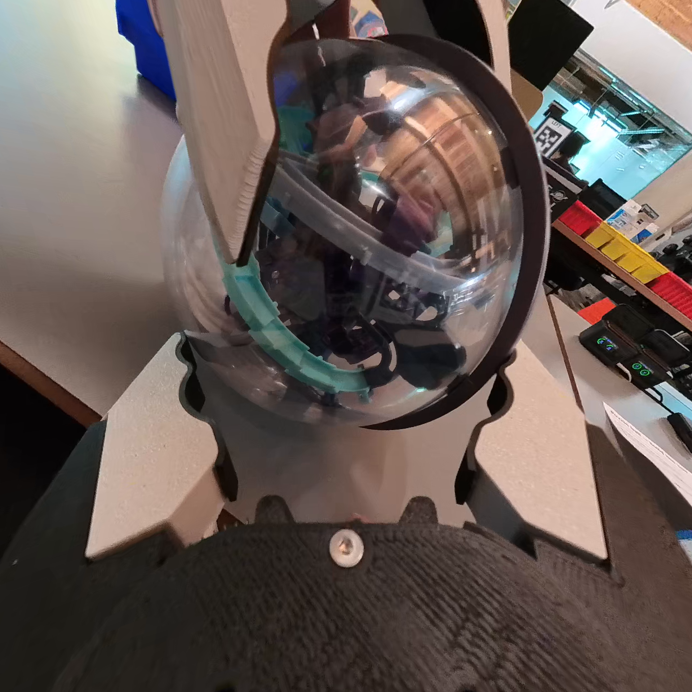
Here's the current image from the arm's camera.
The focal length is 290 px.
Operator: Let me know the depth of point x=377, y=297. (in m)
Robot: Estimated at 0.09 m.
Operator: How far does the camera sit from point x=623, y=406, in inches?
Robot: 19 in, roughly.
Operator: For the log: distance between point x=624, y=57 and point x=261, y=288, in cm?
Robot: That's roughly 837 cm.
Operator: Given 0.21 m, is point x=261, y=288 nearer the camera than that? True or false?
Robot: True.
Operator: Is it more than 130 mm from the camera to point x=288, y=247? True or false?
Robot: False.
